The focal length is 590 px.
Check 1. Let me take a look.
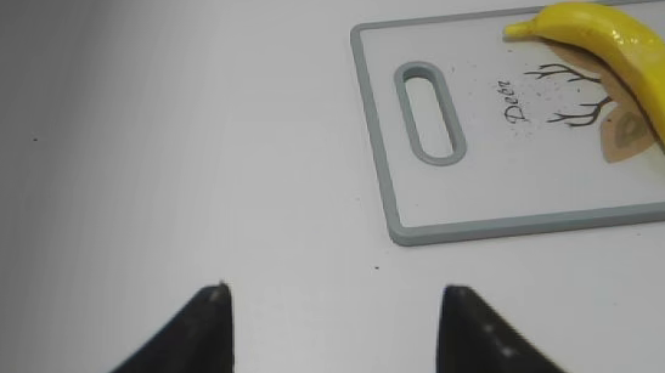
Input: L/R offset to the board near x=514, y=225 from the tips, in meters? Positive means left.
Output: -0.119
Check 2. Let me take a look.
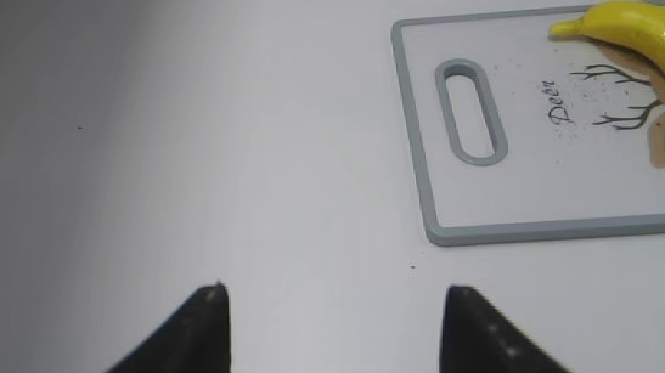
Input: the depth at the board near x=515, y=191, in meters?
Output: 0.398
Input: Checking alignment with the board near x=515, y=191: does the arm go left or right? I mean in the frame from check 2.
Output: right
